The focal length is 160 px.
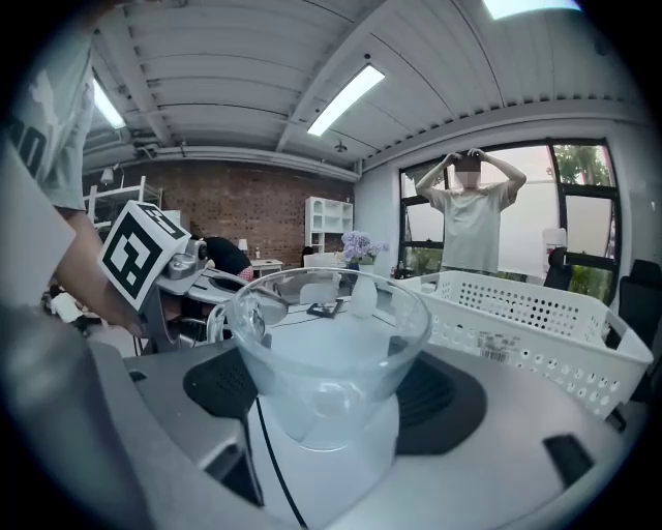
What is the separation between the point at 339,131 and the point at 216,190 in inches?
91.48

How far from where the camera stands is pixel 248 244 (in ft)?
8.66

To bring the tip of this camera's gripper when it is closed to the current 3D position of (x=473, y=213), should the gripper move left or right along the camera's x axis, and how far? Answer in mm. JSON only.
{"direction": "right", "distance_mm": 876}

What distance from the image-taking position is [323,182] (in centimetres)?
320.3

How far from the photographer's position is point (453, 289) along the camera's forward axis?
13.28 inches

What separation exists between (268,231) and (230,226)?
696 millimetres

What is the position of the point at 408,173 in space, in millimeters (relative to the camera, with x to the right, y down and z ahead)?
(1543, -1788, 2696)

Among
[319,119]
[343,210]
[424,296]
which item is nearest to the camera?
[424,296]

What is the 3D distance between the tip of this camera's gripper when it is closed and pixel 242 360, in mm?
60

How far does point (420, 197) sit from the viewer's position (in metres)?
2.51

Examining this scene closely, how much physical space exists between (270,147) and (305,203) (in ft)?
4.34

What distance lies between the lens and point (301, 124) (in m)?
1.89

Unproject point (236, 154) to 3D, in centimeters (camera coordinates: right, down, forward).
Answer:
(-155.2, -177.0, 202.9)

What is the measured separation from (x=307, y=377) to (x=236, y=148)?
9.919 feet

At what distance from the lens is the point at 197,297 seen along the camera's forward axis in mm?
114

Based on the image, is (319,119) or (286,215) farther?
(286,215)

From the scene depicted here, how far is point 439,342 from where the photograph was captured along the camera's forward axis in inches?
6.62

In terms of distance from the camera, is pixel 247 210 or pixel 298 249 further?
pixel 298 249

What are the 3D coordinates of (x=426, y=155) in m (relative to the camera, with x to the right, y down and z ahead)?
(1.645, -1.838, 2.127)

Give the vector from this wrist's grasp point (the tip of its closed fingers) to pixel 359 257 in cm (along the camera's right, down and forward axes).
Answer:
(10.1, -7.1, 40.2)

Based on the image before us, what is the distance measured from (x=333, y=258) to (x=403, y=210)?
1693 millimetres

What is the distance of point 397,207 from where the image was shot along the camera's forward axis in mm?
2845

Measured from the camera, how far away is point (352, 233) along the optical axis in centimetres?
54.4

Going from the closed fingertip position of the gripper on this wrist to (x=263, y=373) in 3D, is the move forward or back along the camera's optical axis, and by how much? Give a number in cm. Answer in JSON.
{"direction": "back", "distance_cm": 5.4}

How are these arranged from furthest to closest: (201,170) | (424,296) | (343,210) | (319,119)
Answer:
1. (343,210)
2. (201,170)
3. (319,119)
4. (424,296)

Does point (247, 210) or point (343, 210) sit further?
point (343, 210)

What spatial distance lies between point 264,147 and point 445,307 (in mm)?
3545
